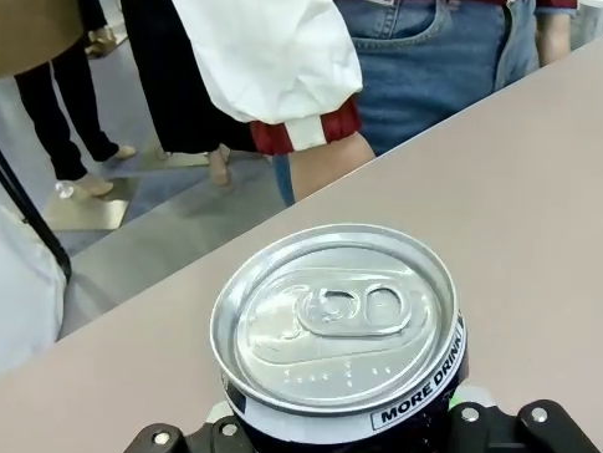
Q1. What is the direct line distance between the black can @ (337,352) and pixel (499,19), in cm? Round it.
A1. Best guess: 41 centimeters.

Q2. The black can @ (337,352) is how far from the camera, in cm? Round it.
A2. About 10 centimeters.

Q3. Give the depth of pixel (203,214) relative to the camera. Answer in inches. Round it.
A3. Pixel (203,214) sits about 60 inches away.

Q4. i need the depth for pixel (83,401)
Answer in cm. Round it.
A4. The depth is 21 centimeters.

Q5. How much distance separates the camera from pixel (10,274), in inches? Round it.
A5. Around 40 inches.

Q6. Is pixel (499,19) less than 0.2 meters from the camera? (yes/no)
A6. no

